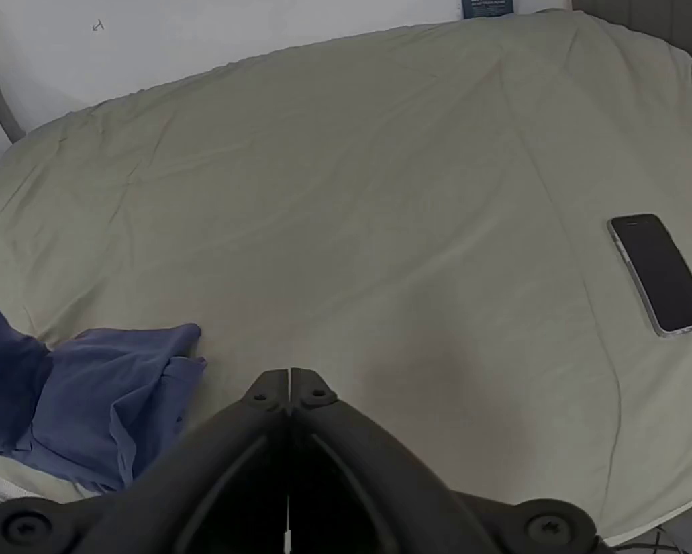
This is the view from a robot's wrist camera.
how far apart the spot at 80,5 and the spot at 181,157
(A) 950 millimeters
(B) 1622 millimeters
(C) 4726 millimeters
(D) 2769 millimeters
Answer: (A)
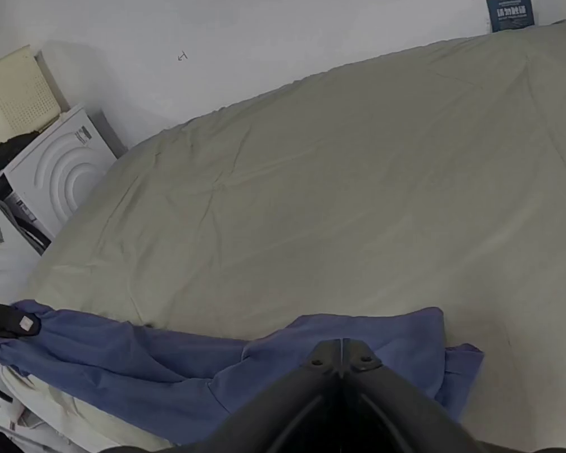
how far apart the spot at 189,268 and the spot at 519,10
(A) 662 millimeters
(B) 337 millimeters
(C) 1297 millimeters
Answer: (C)
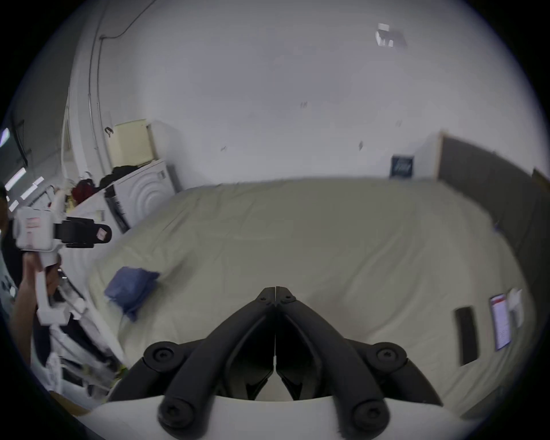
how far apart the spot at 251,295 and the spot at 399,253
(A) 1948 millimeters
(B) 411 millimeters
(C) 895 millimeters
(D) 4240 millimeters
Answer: (B)
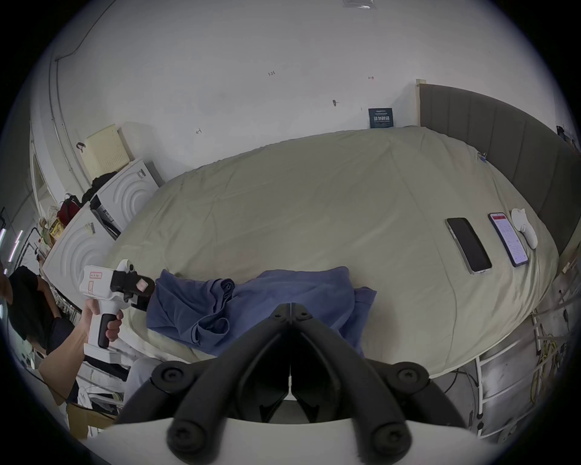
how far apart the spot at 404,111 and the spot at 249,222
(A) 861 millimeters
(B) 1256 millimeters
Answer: (B)
